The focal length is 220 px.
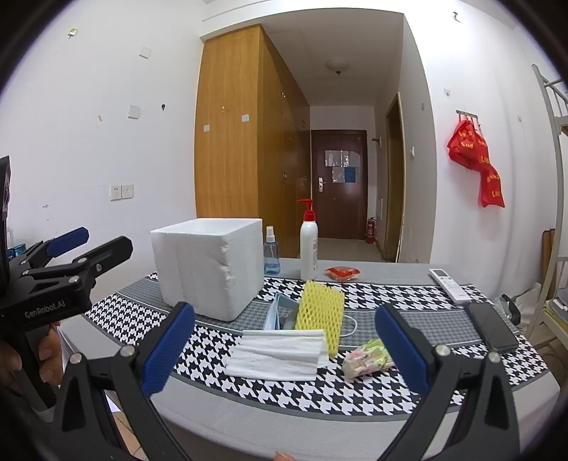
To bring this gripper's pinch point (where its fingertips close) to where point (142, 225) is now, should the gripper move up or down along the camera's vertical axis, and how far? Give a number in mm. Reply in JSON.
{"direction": "up", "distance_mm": 145}

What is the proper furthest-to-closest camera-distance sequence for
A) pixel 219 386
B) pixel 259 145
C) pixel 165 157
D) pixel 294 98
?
pixel 294 98, pixel 259 145, pixel 165 157, pixel 219 386

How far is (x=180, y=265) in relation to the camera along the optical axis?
36.0 cm

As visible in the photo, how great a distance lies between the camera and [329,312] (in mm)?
313

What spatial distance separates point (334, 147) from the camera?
3.657 metres

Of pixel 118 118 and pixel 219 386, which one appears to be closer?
pixel 219 386

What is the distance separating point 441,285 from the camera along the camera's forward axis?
42.6 cm

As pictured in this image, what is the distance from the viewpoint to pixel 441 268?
21.81 inches

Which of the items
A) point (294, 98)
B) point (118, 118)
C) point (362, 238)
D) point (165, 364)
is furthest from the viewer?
point (362, 238)

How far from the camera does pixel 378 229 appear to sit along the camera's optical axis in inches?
131.52

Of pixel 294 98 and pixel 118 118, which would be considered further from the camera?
pixel 294 98

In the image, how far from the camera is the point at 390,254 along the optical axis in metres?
2.770

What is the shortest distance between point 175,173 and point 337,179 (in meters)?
2.998

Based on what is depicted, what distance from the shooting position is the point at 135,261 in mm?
1162

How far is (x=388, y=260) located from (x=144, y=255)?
2850mm

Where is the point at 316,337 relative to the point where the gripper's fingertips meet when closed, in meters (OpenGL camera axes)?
(0.042, -0.090, -0.136)

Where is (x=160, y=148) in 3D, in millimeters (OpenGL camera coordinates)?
(-886, 669, -1277)

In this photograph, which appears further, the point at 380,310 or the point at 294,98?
the point at 294,98

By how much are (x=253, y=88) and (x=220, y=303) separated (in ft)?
5.496

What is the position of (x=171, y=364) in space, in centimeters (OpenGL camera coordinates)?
(-4.9, -5.4, -7.5)

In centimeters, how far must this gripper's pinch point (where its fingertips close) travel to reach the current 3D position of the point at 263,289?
38.2

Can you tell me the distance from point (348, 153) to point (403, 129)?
6.311 feet

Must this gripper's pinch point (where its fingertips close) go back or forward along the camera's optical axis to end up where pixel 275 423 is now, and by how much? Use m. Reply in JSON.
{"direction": "forward", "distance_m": 0.042}

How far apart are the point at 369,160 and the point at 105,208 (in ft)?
12.717

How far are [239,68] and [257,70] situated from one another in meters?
0.176

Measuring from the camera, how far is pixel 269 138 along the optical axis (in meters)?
1.730

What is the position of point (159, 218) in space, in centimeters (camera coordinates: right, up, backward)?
(-88.7, 16.0, -136.6)
